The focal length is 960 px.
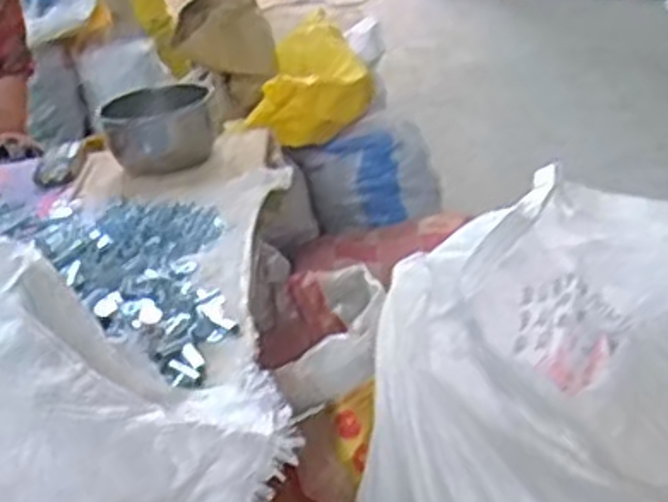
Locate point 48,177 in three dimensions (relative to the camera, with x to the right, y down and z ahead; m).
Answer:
(-0.379, -0.098, 1.309)

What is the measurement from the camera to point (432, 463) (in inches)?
32.14

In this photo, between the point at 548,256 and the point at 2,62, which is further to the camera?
the point at 2,62

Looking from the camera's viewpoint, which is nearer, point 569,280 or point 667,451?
point 667,451

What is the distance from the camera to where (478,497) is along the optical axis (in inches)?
31.34

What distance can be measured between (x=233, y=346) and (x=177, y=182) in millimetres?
492

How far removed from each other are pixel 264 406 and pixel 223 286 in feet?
0.847

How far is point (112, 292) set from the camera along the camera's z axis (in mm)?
949

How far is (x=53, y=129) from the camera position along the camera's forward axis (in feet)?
7.974

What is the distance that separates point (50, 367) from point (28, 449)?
0.058 meters

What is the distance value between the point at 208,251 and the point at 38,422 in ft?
1.503

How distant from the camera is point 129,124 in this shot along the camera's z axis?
1.281m

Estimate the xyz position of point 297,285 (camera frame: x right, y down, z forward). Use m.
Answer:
(-0.044, 0.042, 1.177)

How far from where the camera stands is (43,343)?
0.671 metres

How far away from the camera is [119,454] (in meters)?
0.643

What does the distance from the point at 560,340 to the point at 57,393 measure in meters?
0.529

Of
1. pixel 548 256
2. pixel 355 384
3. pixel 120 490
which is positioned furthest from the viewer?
pixel 355 384

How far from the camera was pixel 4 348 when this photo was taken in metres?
0.655

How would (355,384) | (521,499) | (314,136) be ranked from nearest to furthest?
1. (521,499)
2. (355,384)
3. (314,136)

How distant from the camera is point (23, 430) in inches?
24.77

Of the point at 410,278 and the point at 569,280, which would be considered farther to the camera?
the point at 569,280

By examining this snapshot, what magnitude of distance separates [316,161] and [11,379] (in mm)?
1075

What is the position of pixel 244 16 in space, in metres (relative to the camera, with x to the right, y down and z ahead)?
(-0.164, -0.431, 1.794)
